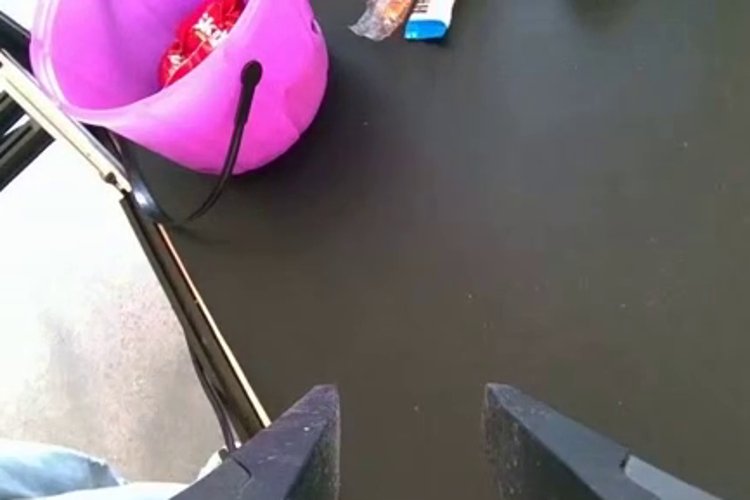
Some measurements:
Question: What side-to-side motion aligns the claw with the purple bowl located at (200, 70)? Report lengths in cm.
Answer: Left by 10.5 centimetres.

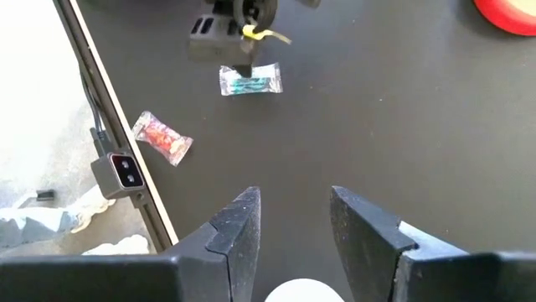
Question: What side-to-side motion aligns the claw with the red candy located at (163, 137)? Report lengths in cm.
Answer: Left by 15.3 centimetres.

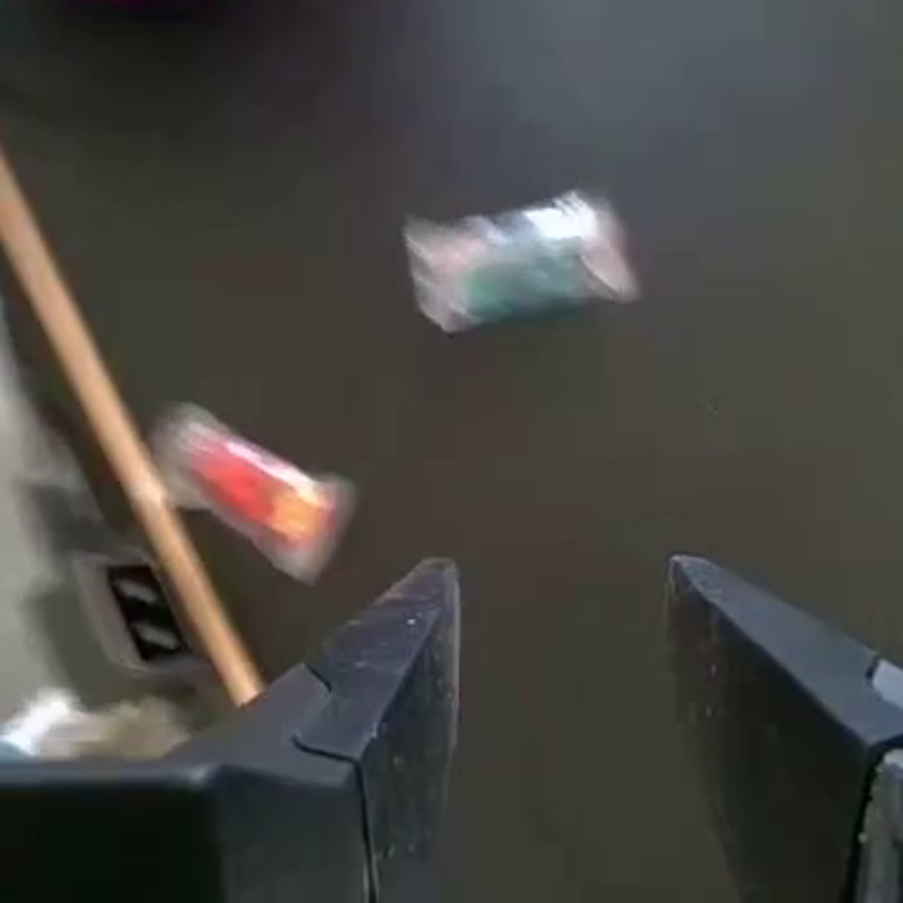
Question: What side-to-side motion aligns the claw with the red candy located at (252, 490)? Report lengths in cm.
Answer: Left by 10.7 centimetres.

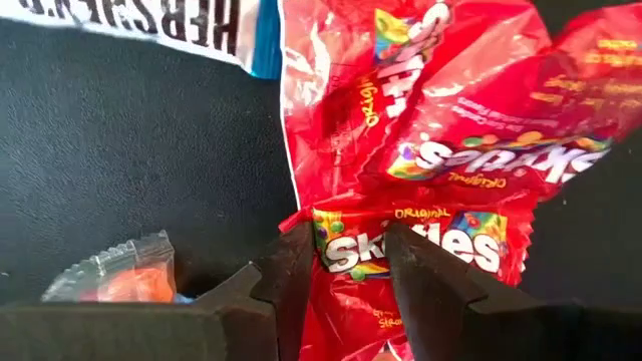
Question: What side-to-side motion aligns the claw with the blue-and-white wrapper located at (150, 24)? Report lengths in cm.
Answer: Left by 5.2 centimetres.

